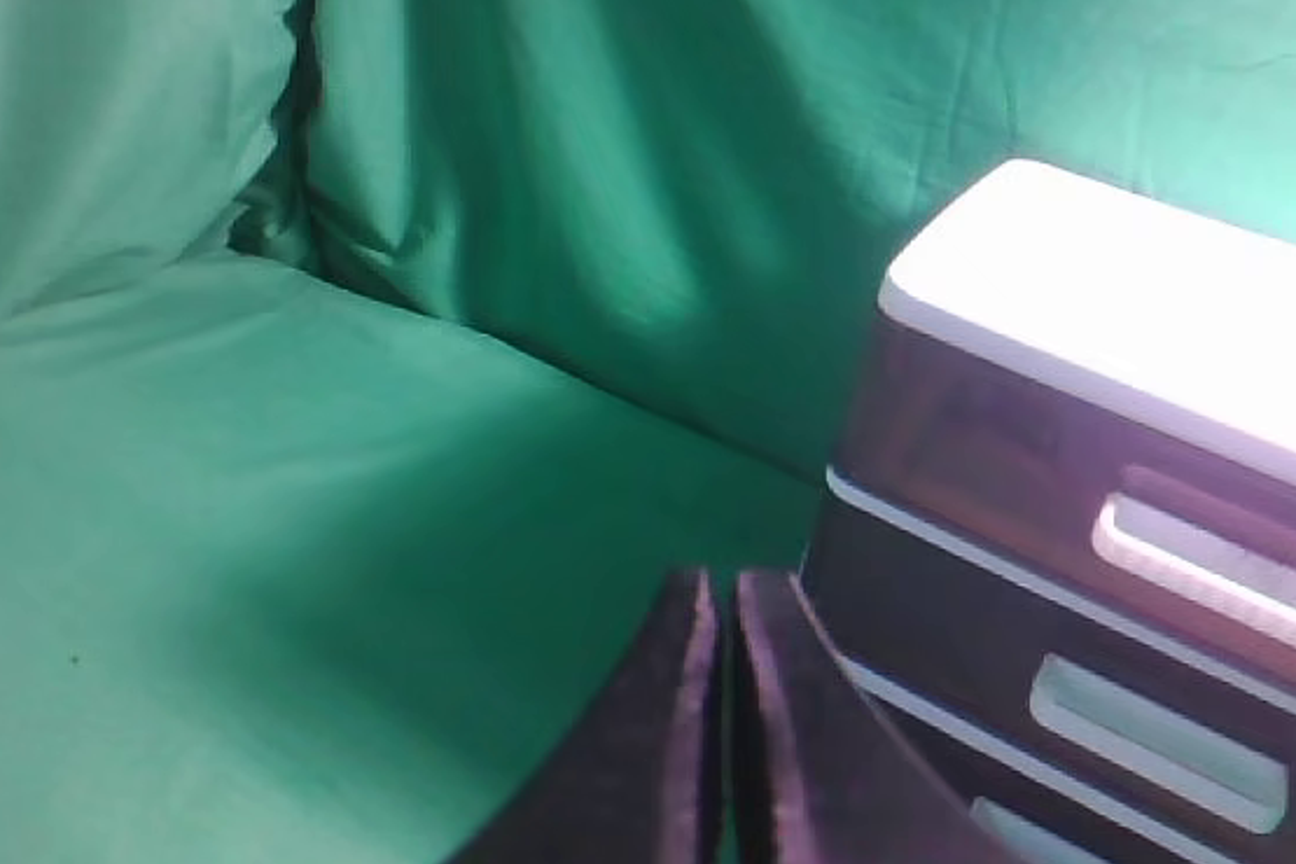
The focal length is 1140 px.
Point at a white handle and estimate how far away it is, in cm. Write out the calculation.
Pixel: (1129, 729)
Endpoints: (1144, 778), (1175, 713)
Size in the image = √((1175 − 1144)² + (778 − 713)²) = 72 px
Actual size ≈ 2.9 cm
Distance from the camera = focal length × actual size ÷ size in the image = 1140 × 2.9 ÷ 72 = 45.9 cm
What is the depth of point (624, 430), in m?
0.82
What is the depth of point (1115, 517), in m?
0.44
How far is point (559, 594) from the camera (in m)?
0.68
